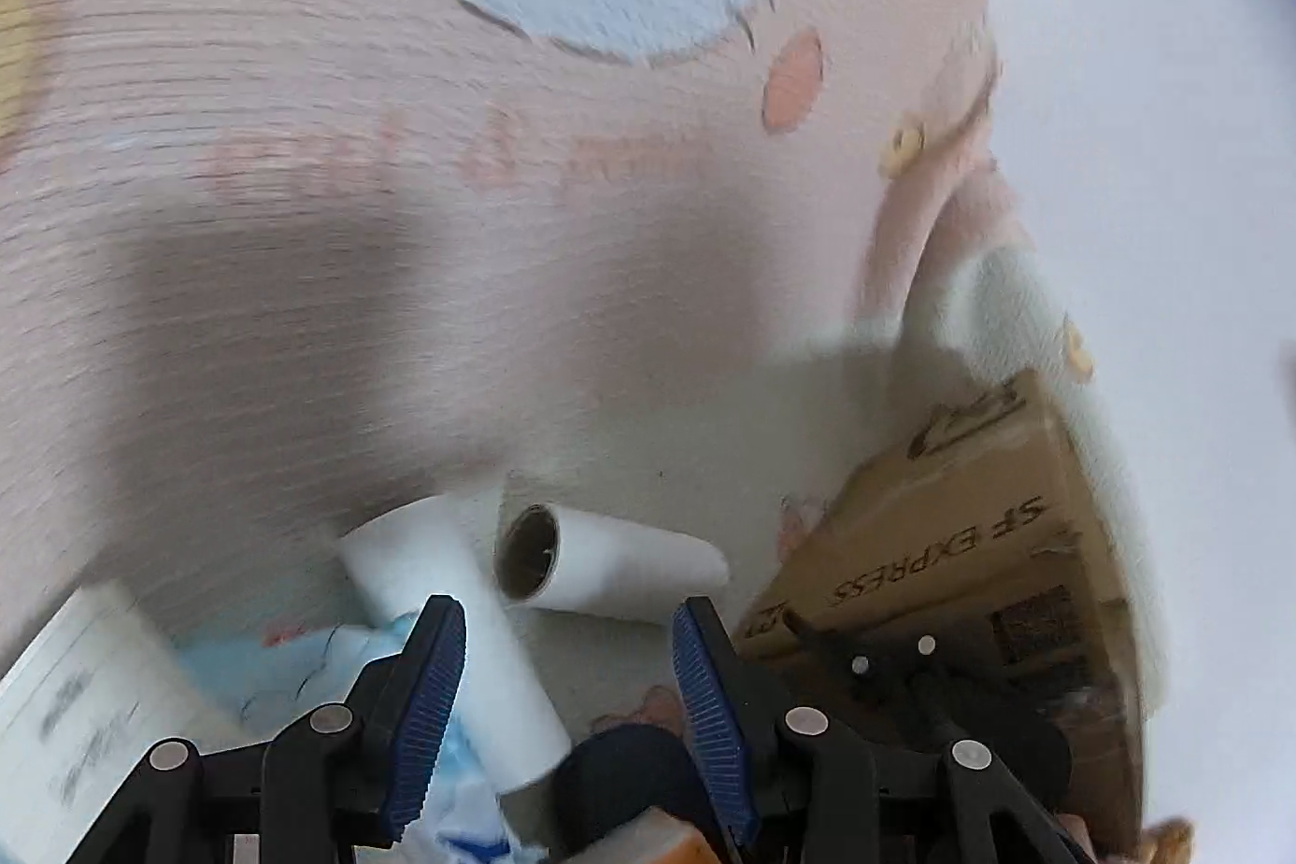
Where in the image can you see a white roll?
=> 503,691
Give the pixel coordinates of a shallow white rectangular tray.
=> no shallow white rectangular tray visible
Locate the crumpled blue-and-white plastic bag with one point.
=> 291,665
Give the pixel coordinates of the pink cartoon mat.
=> 310,217
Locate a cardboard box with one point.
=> 964,553
